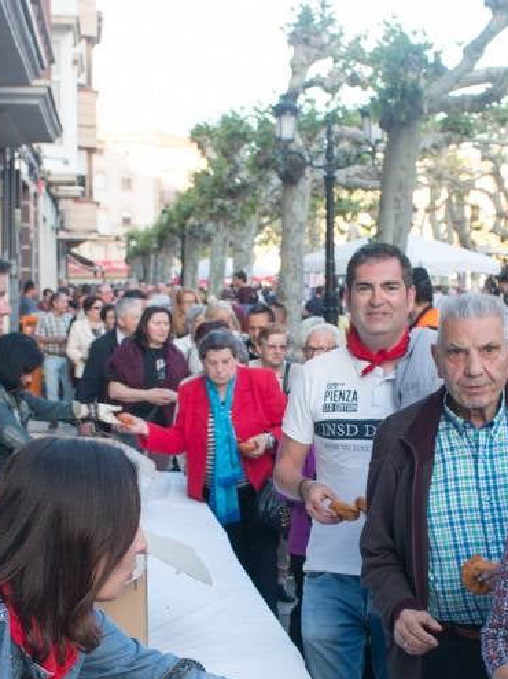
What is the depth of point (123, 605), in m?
4.234
